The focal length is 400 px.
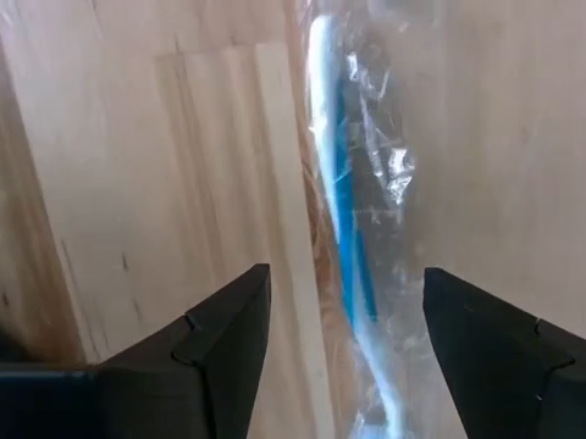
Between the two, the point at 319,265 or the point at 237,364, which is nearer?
the point at 237,364

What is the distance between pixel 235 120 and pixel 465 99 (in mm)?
73

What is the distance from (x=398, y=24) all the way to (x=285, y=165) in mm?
55

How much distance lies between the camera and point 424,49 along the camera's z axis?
120mm

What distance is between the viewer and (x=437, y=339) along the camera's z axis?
0.301 ft

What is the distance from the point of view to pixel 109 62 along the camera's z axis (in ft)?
0.430

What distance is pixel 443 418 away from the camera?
138 millimetres

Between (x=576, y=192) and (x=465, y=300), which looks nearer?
(x=465, y=300)

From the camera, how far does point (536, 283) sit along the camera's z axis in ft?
0.418

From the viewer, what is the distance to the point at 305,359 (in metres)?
0.140

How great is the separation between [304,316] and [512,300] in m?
0.071

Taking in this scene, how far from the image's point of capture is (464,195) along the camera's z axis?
4.94 inches

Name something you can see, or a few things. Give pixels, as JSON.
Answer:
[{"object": "clear-wrapped blue-handled razor", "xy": [350, 245]}]

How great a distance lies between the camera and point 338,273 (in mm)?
134

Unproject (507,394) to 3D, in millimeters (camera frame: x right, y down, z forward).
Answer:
(37, 30, 65)

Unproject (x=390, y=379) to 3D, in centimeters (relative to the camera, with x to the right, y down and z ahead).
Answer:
(3.5, 5.7, 13.8)

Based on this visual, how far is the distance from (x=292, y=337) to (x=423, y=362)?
4.7 cm
